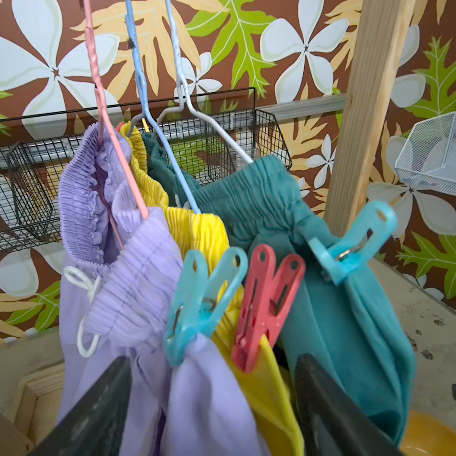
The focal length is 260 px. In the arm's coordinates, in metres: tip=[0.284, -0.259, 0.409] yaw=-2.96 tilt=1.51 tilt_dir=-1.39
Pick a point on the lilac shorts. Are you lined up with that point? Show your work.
Lilac shorts: pixel (128, 276)
Spot straight below the gripper: (215, 370)
Offset right in the picture ~ -0.039 m
Offset up in the picture ~ 0.033 m
Picture right, in the arm's axes = (cos(yaw), sin(yaw)) = (cos(-2.96), sin(-2.96)) = (-0.984, -0.181)
Picture up, in the arm's axes = (-sin(yaw), cos(yaw)) = (0.181, -0.984)
Move = offset right * picture right + offset up * picture up = -0.039 * (-0.984, -0.181) + 0.033 * (0.181, -0.984) = (0.044, -0.025) m
Target = tip + move = (0.284, -0.259) + (0.044, -0.025) = (0.328, -0.284) m
Distance to move = sqrt(0.044**2 + (-0.025)**2) = 0.051 m
Lined up (within 0.02 m)? 0.051 >= 0.02, so no
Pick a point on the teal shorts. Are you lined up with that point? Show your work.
Teal shorts: pixel (345, 316)
Spot straight below the gripper: (215, 370)
Offset right in the picture ~ 0.062 m
Offset up in the picture ~ 0.029 m
Picture right, in the arm's axes = (cos(yaw), sin(yaw)) = (cos(-2.96), sin(-2.96)) = (-0.984, -0.181)
Picture up, in the arm's axes = (-sin(yaw), cos(yaw)) = (0.181, -0.984)
Move = offset right * picture right + offset up * picture up = 0.062 * (-0.984, -0.181) + 0.029 * (0.181, -0.984) = (-0.056, -0.040) m
Target = tip + move = (0.284, -0.259) + (-0.056, -0.040) = (0.228, -0.299) m
Distance to move = sqrt((-0.056)**2 + (-0.040)**2) = 0.069 m
Lined up (within 0.02 m)? 0.069 >= 0.02, so no
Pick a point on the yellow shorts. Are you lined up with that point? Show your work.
Yellow shorts: pixel (203, 233)
Spot straight below the gripper: (215, 370)
Offset right in the picture ~ -0.005 m
Offset up in the picture ~ 0.065 m
Picture right, in the arm's axes = (cos(yaw), sin(yaw)) = (cos(-2.96), sin(-2.96)) = (-0.984, -0.181)
Picture up, in the arm's axes = (-sin(yaw), cos(yaw)) = (0.181, -0.984)
Move = offset right * picture right + offset up * picture up = -0.005 * (-0.984, -0.181) + 0.065 * (0.181, -0.984) = (0.017, -0.063) m
Target = tip + move = (0.284, -0.259) + (0.017, -0.063) = (0.301, -0.322) m
Distance to move = sqrt(0.017**2 + (-0.063)**2) = 0.065 m
Lined up (within 0.02 m)? 0.065 >= 0.02, so no
